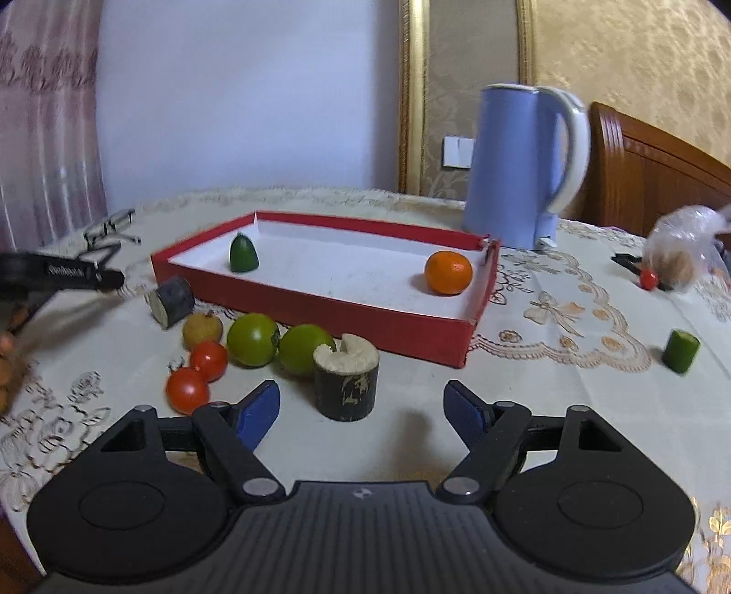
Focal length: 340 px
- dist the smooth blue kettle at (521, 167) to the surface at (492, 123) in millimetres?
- approx. 74 millimeters
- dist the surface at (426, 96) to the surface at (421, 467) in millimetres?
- approx. 965 millimeters
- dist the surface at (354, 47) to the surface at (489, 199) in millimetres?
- approx. 792 millimeters
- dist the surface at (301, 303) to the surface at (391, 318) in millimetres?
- approx. 66 millimeters
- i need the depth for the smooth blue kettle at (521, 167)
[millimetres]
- approx. 387 millimeters
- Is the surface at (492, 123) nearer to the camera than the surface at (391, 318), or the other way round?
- the surface at (391, 318)
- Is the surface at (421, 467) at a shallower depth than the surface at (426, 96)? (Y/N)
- Y
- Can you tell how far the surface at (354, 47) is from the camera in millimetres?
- approx. 838 millimeters
